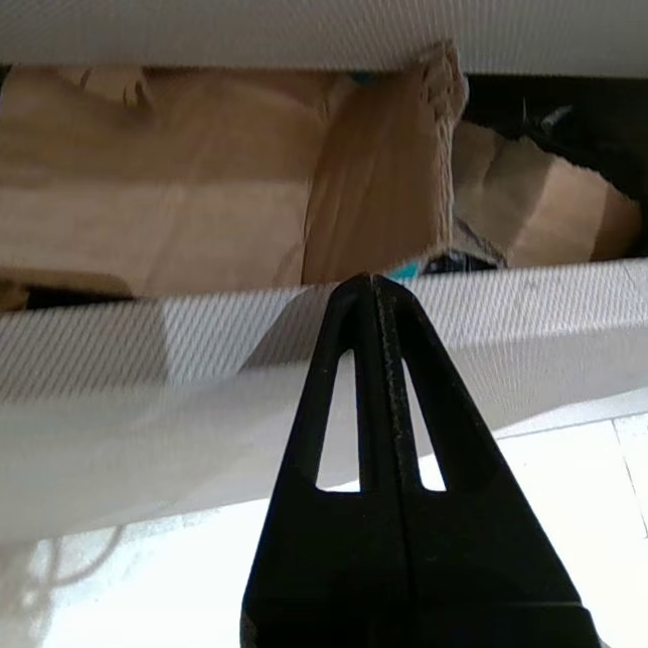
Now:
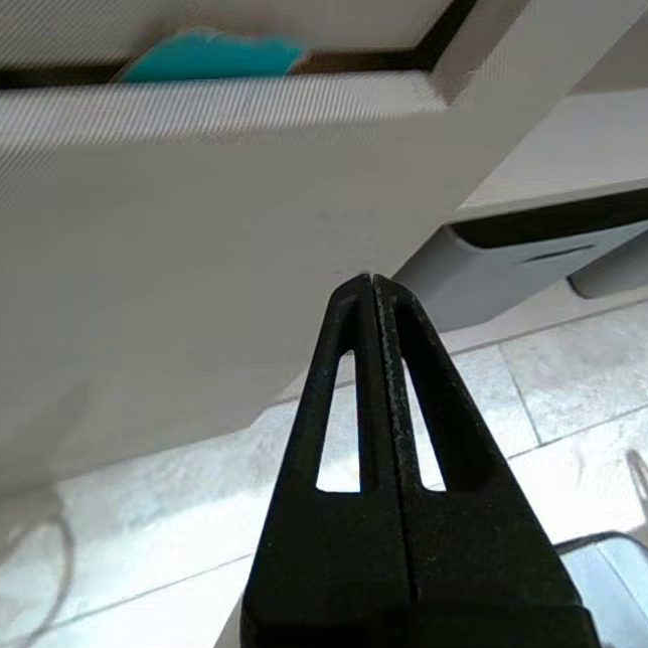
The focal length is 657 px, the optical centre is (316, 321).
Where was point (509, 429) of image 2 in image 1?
[612, 511]
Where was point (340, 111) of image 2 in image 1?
[629, 316]
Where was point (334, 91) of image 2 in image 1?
[625, 291]
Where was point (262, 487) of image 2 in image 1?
hidden
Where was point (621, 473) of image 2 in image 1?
out of view
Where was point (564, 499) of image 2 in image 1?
out of view
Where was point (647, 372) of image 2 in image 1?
out of view
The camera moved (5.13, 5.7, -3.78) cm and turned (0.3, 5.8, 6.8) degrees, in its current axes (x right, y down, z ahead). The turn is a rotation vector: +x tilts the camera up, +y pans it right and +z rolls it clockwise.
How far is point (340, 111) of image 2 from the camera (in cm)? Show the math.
Match in image 1: (629, 316)
Lens distortion: small
Without the rotation = (629, 316) rotated by (-0.3, -5.8, -6.8) degrees = (549, 288)
Shift in x = 549 − 340 = 209 px
Pixels from centre = 549 − 316 = 233 px
Depth = (focal length × move right − pixels from centre × move ahead) ÷ shift = (657 × 5.13 − 233 × (-3.78)) ÷ 209 = (3370.41 − (-880.74)) ÷ 209 = 4251.15 ÷ 209 = 20.3 cm
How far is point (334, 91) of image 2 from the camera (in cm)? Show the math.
Match in image 1: (625, 291)
Lens distortion: small
Without the rotation = (625, 291) rotated by (-0.3, -5.8, -6.8) degrees = (542, 265)
Shift in x = 542 − 334 = 208 px
Pixels from centre = 542 − 316 = 226 px
Depth = (focal length × move right − pixels from centre × move ahead) ÷ shift = (657 × 5.13 − 226 × (-3.78)) ÷ 208 = (3370.41 − (-854.28)) ÷ 208 = 4224.69 ÷ 208 = 20.3 cm
